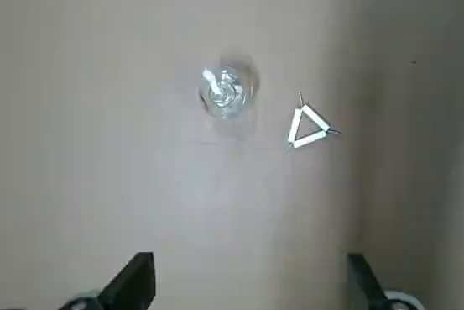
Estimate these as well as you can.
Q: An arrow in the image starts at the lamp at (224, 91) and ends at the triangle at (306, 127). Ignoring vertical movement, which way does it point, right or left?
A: right
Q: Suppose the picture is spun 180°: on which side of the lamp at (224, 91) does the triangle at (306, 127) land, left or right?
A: left
